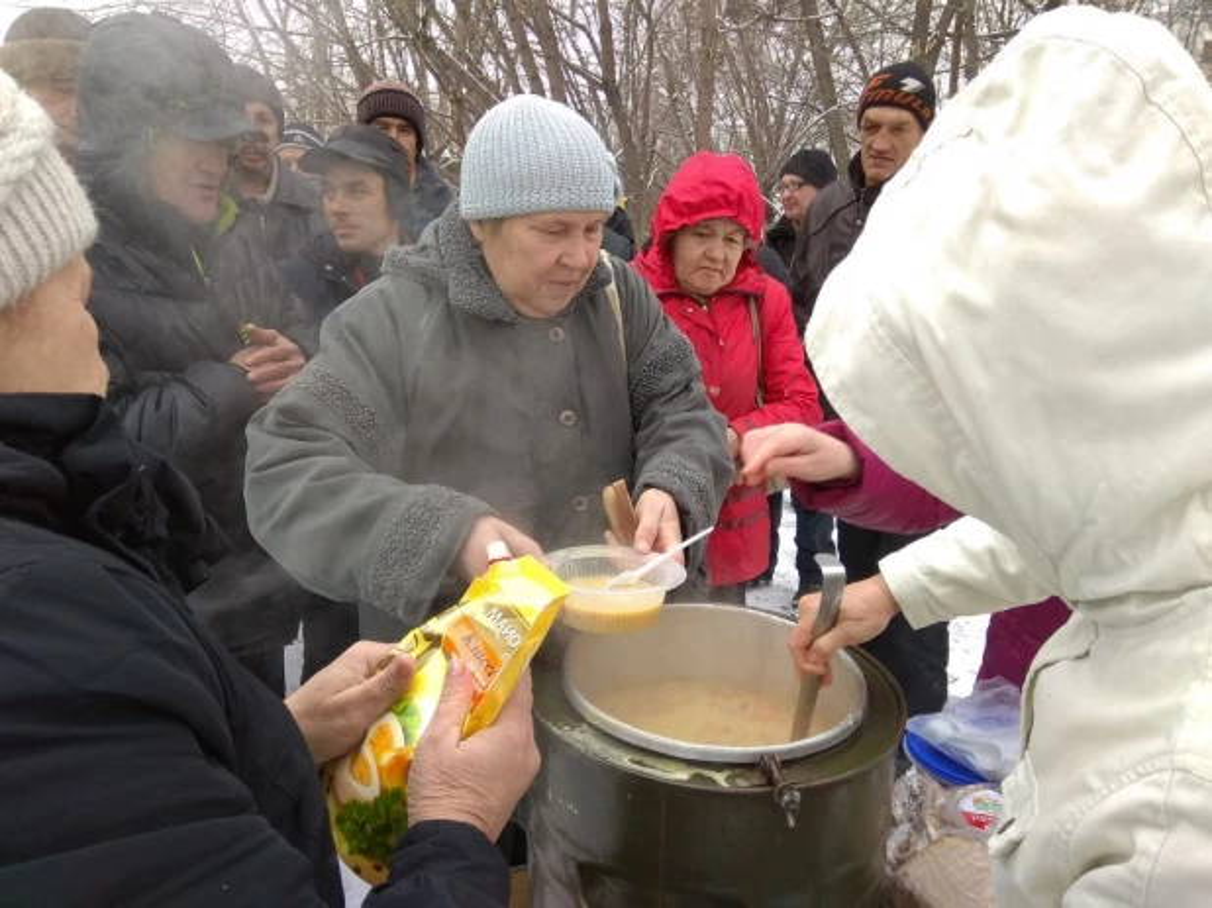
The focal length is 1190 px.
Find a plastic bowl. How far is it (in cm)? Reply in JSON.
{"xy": [614, 601], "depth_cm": 142.0}
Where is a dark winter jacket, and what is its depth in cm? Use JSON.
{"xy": [191, 387], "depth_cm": 190.3}
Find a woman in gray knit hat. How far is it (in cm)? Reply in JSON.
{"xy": [489, 391], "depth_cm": 163.3}
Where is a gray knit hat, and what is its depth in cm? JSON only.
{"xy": [534, 163], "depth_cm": 163.3}
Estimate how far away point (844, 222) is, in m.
2.919
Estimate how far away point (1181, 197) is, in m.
0.953
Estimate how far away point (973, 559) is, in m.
1.387
